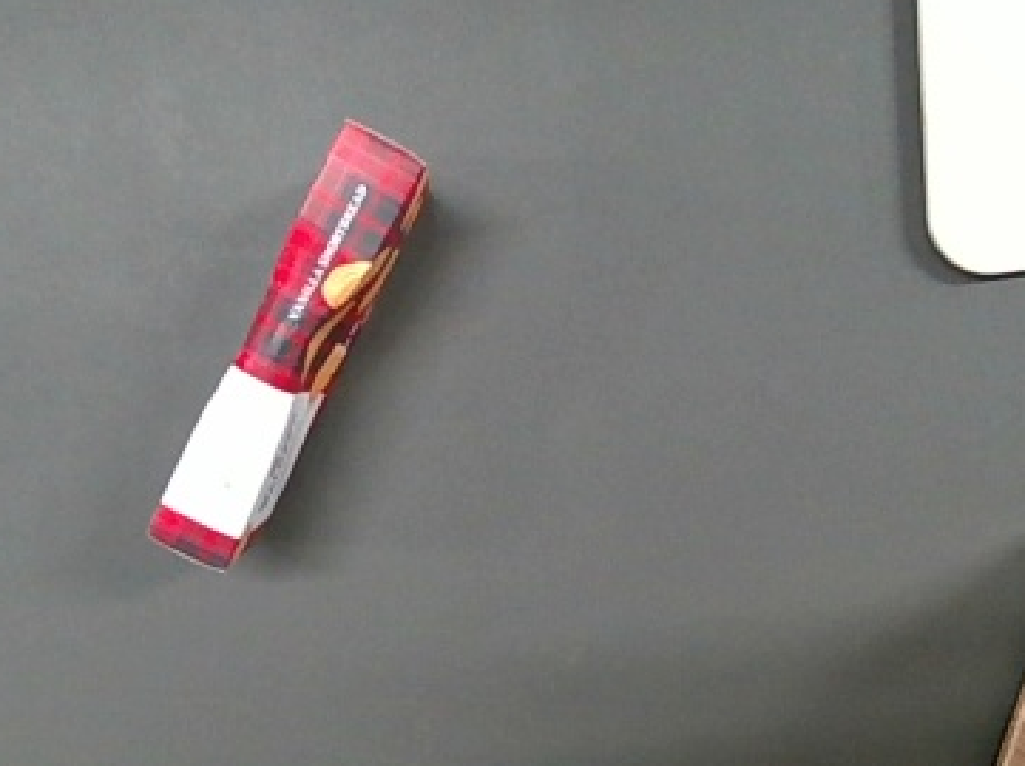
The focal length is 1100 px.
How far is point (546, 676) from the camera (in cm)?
62.8
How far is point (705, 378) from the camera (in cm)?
59.7
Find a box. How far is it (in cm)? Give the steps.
Pixel: (344, 239)
Edge pixels: (192, 556), (392, 142)
Apparent size = √((392 - 192)² + (556 - 142)²) = 460 px
Real size ≈ 20.7 cm
Distance from the camera = focal length × real size / apparent size = 1100 × 20.7 / 460 = 49.5 cm
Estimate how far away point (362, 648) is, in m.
0.62
